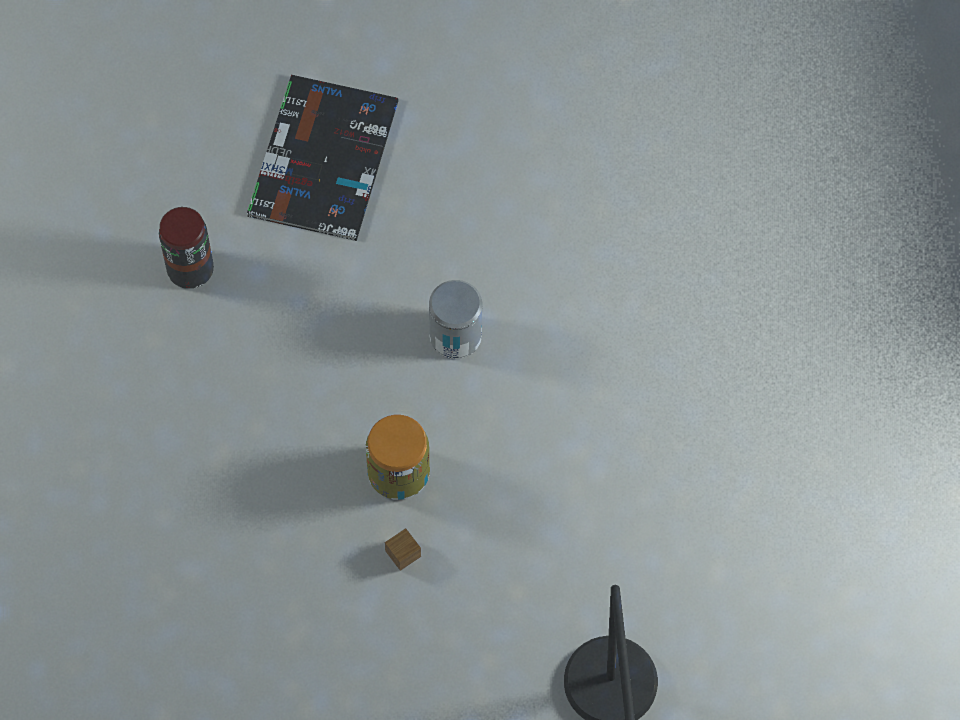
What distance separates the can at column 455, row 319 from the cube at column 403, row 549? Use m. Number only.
0.33
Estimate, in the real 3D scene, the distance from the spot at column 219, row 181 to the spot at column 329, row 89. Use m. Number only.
0.22
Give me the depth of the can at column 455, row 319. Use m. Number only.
3.59
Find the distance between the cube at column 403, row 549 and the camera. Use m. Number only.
3.52
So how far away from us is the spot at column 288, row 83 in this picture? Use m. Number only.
3.86
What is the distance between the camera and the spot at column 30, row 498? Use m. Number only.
3.59
